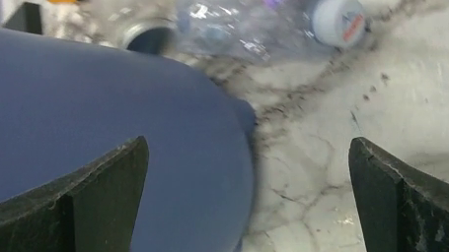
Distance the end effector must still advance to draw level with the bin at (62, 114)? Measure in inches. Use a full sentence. In the gripper's forward direction, the gap from the tips to the bin at (62, 114) measures 1.4 in.
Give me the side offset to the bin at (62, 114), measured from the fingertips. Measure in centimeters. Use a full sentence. The arm's lateral step to align the jaws with the bin at (62, 114) is 9.4 cm to the left.
